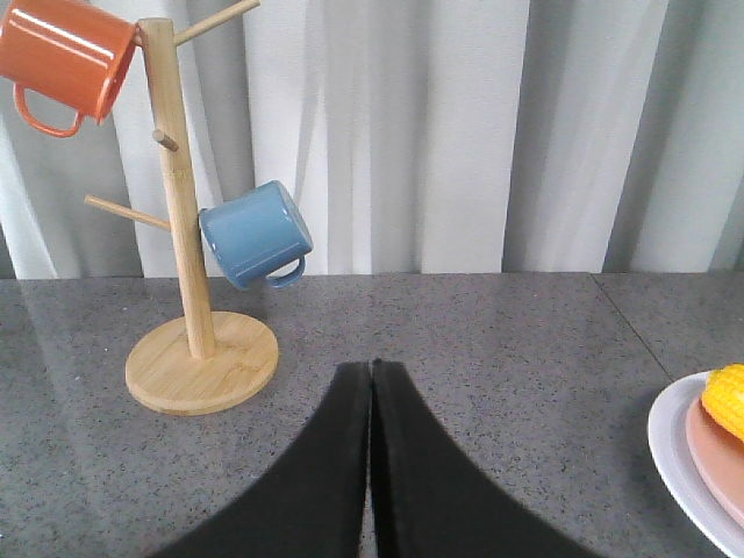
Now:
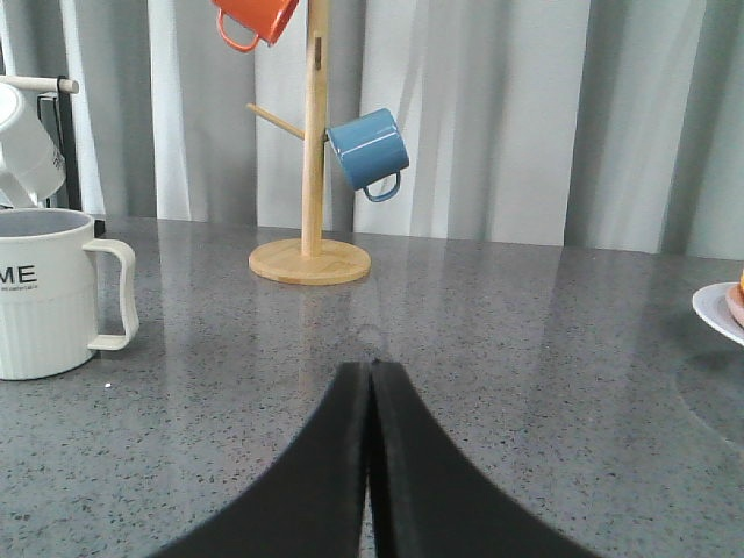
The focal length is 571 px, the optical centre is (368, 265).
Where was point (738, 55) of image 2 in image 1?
[704, 49]
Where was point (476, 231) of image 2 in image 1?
[404, 260]
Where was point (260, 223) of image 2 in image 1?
[148, 274]
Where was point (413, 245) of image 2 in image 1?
[331, 297]
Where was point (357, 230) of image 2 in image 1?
hidden
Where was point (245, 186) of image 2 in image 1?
[122, 226]
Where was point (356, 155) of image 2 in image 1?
[240, 255]
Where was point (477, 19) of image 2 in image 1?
[387, 19]
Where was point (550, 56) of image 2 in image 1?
[480, 65]
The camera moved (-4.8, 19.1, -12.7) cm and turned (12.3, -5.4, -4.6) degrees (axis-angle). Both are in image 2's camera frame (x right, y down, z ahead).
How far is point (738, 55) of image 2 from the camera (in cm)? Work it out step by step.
Same point in image 1: (704, 49)
Lens distortion: small
With the camera's turn undone = (704, 49) rotated by (-12.3, 5.4, 4.6) degrees = (773, 201)
Shift in y = 201 - 55 = 146 px
Pixels from centre = 201 - 265 = -64 px
Depth = (focal length * move down - pixels from centre * move ahead) / shift = (571 * 19.1 - (-64) * (-12.7)) / 146 = (10906.1 - 812.8) / 146 = 10093.3 / 146 = 69.1 cm
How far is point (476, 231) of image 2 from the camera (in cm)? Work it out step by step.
Same point in image 1: (404, 260)
Lens distortion: small
With the camera's turn undone = (404, 260) rotated by (-12.3, 5.4, 4.6) degrees = (455, 390)
Shift in y = 390 - 231 = 159 px
Pixels from centre = 390 - 265 = 125 px
Depth = (focal length * move down - pixels from centre * move ahead) / shift = (571 * 19.1 - 125 * (-12.7)) / 159 = (10906.1 - (-1587.5)) / 159 = 12493.6 / 159 = 78.6 cm
